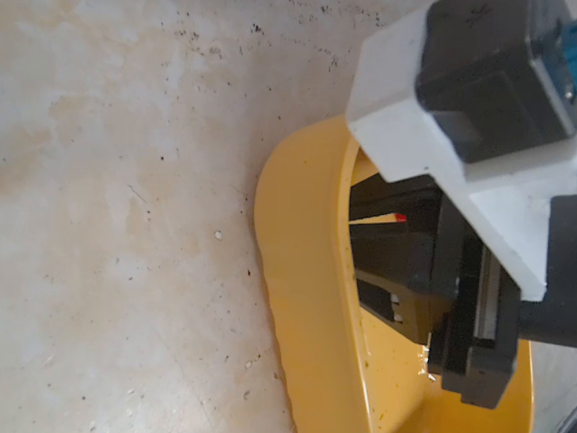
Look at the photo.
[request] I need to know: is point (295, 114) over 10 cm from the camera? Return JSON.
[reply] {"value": true}
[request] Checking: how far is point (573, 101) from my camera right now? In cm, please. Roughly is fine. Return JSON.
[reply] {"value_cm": 11}
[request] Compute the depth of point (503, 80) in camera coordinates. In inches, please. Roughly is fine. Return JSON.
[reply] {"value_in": 4}
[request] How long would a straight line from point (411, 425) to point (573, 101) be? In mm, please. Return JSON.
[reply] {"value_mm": 262}
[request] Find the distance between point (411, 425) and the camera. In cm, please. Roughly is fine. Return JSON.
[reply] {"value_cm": 32}
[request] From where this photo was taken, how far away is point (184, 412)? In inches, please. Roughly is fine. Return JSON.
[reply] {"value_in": 8}
